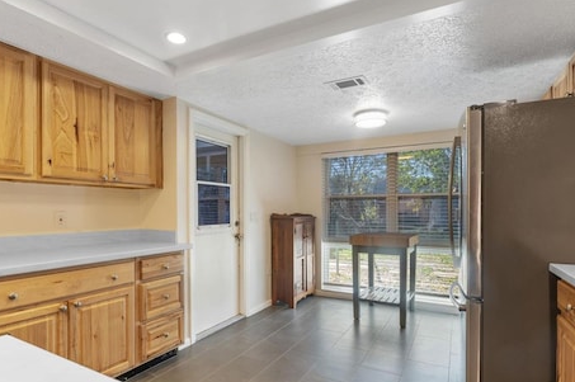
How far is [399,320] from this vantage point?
3.72 meters

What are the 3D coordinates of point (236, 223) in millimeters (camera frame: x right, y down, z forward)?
(-591, 385, 3861)

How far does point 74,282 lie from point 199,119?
1.85 m

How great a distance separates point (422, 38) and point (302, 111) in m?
1.48

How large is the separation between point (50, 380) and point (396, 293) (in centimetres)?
426

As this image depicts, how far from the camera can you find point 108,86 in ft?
8.61

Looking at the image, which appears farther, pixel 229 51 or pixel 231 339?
pixel 231 339

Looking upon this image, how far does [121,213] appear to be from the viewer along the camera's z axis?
9.74ft

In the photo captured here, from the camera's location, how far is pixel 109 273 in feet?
7.31

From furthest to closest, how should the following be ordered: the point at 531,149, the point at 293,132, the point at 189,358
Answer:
the point at 293,132 > the point at 189,358 > the point at 531,149

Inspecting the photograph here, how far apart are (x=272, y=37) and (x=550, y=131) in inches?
64.2

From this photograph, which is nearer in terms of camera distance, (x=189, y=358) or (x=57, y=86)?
(x=57, y=86)

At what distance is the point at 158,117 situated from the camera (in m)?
3.03

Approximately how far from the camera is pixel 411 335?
3295 mm

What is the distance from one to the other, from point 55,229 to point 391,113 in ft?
10.5

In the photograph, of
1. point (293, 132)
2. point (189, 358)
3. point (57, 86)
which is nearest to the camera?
point (57, 86)

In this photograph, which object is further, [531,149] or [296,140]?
[296,140]

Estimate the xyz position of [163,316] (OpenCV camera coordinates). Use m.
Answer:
(-1.00, 1.00, 2.61)

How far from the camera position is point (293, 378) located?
7.90ft

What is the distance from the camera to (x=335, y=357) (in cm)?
277

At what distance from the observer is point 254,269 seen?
13.2 feet

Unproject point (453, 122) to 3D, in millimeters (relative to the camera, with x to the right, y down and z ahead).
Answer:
(1841, -750, 3993)

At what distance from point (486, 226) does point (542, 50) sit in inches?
47.7
